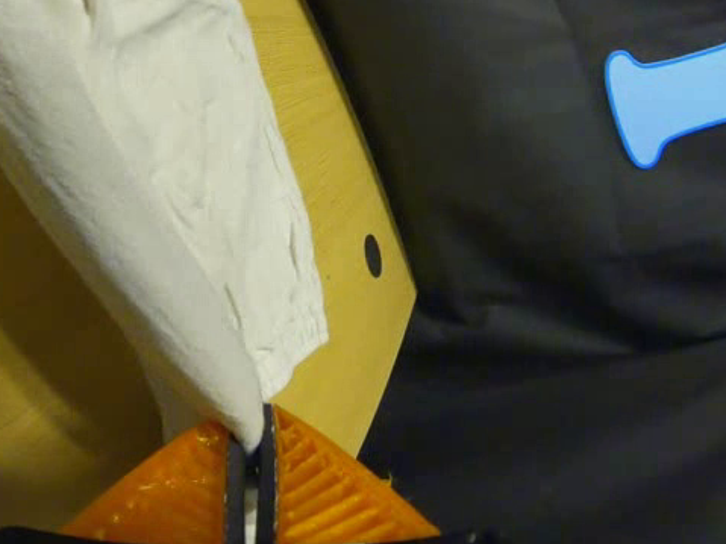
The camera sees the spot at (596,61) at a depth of 0.522 m.
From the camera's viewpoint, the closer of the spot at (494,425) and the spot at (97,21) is the spot at (97,21).
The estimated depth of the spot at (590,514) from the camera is 0.605 m.
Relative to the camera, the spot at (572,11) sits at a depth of 0.490 m.
